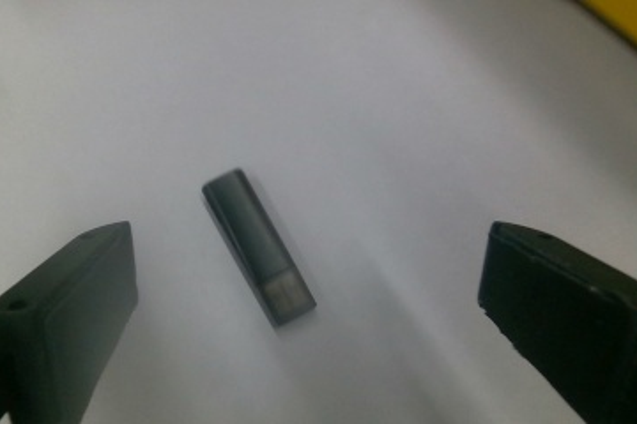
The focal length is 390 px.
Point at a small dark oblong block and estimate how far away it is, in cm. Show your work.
Position in the image: (234, 207)
Endpoints: (218, 177), (296, 317)
Span in the image = sqrt((296 - 218)^2 + (317 - 177)^2) = 160 px
True span ≈ 6.0 cm
Depth = focal length * true span / span in the image = 390 * 6.0 / 160 = 14.6 cm
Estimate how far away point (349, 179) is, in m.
0.158
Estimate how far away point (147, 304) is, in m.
0.143
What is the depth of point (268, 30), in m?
0.191
